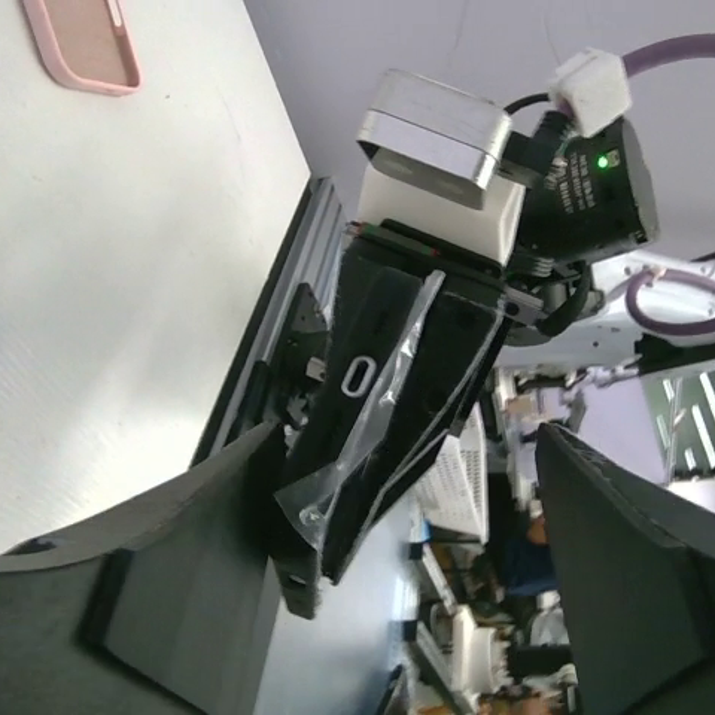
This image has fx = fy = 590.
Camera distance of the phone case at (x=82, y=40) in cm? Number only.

35.1

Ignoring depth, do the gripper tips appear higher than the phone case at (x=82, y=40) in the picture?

no

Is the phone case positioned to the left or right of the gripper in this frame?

left

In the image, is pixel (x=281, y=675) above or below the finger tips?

below

